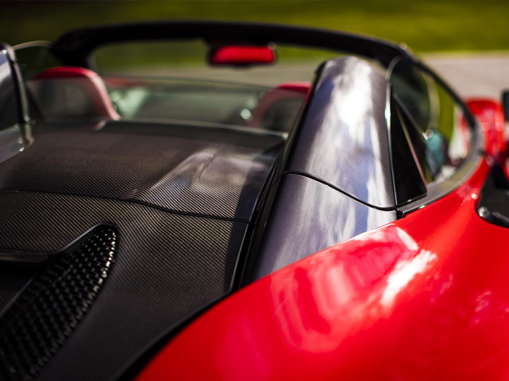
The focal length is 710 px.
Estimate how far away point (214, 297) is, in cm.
136.7
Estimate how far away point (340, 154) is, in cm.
158.8
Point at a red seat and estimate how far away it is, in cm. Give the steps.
Position in the image: (71, 94)
Endpoints: (27, 85), (113, 104)
Span in the image = sqrt((113 - 27)^2 + (104 - 85)^2) = 88 px
Real span ≈ 28.1 cm
Depth = focal length * real span / span in the image = 710 * 28.1 / 88 = 226.7 cm
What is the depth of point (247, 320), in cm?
131.8
